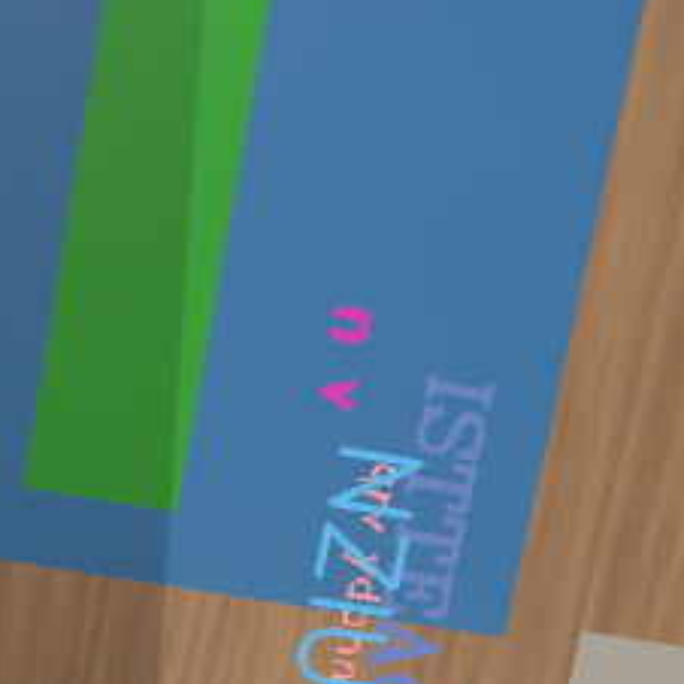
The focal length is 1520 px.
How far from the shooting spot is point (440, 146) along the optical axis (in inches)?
7.90

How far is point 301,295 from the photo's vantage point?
0.202m

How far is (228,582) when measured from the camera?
0.683ft

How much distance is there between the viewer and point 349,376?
0.205 m

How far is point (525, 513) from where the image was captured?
0.210 metres

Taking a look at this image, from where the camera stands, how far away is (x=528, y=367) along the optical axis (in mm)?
206

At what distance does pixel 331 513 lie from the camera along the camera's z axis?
0.208m

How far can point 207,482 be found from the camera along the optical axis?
206mm

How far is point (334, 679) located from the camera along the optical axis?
0.212m
